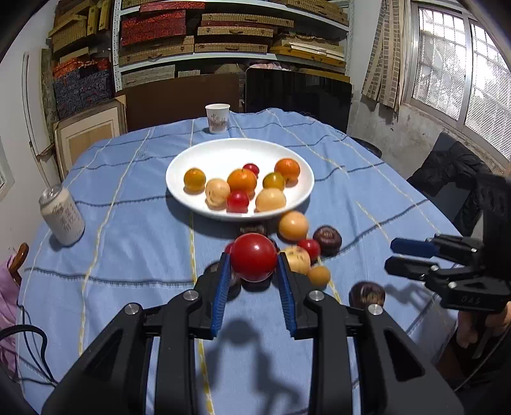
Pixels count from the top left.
Suppose a depth sensor's output is colored so far things are bright and near things are dark. Which of the red fruit at (253, 260) or the paper cup shows up brighter?
Answer:
the paper cup
In OpenGL-style texture coordinates with v = 0 at the bottom of the image, which has the smaller v, the red fruit at (253, 260) or the paper cup?
Answer:
the red fruit
